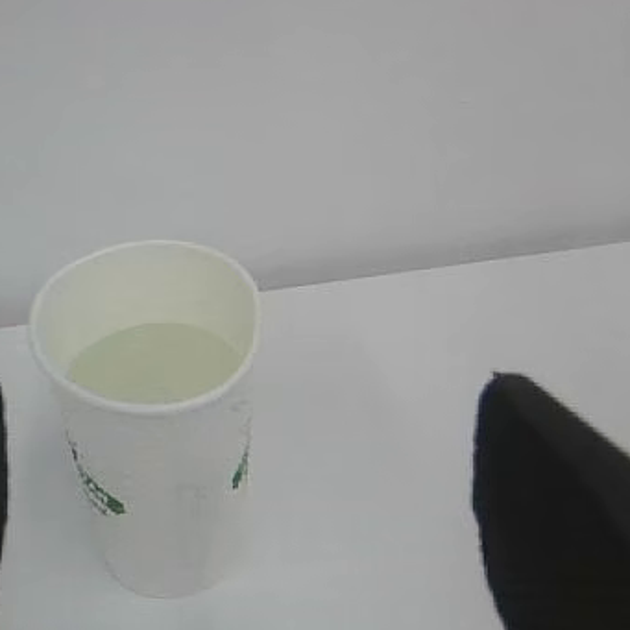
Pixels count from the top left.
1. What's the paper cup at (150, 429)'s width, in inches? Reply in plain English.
The true width of the paper cup at (150, 429) is 2.5 in.
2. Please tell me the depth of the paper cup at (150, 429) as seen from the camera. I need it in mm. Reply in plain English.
The paper cup at (150, 429) sits 279 mm from the camera.
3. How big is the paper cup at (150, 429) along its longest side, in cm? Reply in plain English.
The span of the paper cup at (150, 429) along its longest direction is 13.1 cm.
